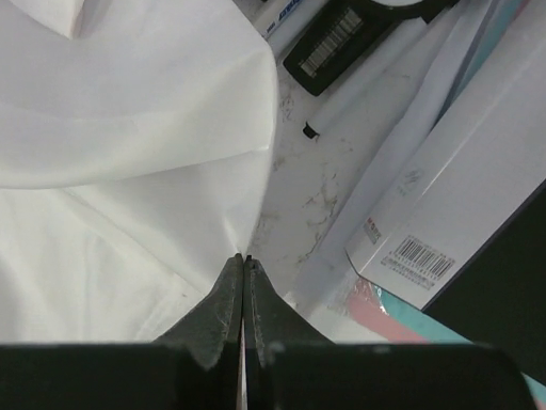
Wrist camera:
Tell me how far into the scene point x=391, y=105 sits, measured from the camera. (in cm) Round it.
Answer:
20 cm
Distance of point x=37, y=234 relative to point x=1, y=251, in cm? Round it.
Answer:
4 cm
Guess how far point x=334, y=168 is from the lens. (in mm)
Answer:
220 mm
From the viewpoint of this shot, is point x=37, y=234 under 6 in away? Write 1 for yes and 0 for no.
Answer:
0
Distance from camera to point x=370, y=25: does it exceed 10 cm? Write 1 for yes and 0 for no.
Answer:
1
